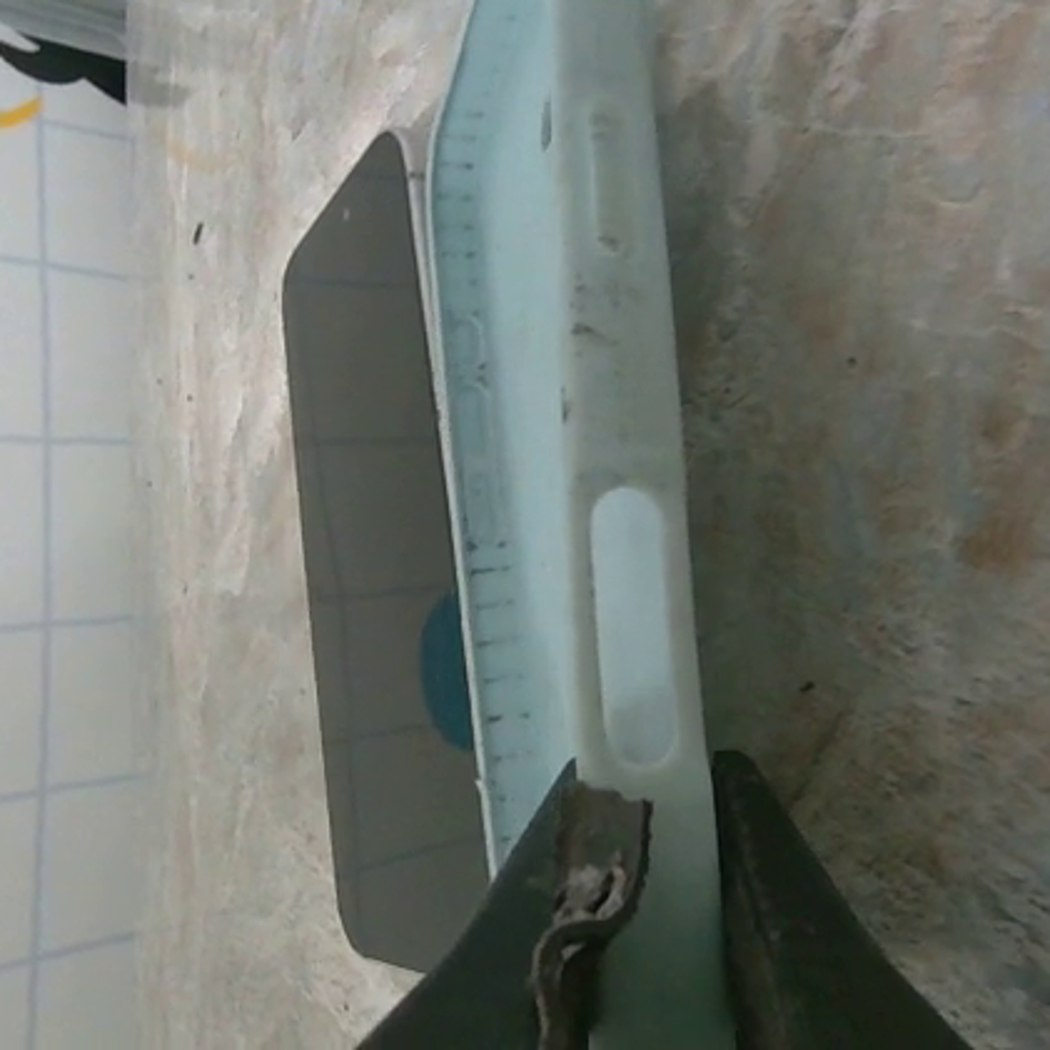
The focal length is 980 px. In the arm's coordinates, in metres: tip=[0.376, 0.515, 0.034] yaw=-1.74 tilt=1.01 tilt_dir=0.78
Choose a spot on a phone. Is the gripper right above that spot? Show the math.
Phone: at (370, 602)
Spot straight below the gripper: (811, 774)
Offset right in the picture ~ -0.102 m
Offset up in the picture ~ 0.013 m
Picture right, in the arm's axes = (cos(yaw), sin(yaw)) = (cos(-1.74), sin(-1.74)) = (-0.168, -0.986)
Picture up, in the arm's axes = (-sin(yaw), cos(yaw)) = (0.986, -0.168)
Move = offset right * picture right + offset up * picture up = -0.102 * (-0.168, -0.986) + 0.013 * (0.986, -0.168) = (0.030, 0.098) m
Target = tip + move = (0.376, 0.515) + (0.030, 0.098) = (0.406, 0.613) m
Length of the move = sqrt(0.030**2 + 0.098**2) = 0.102 m
Lined up (within 0.02 m)? 0.102 >= 0.02, so no
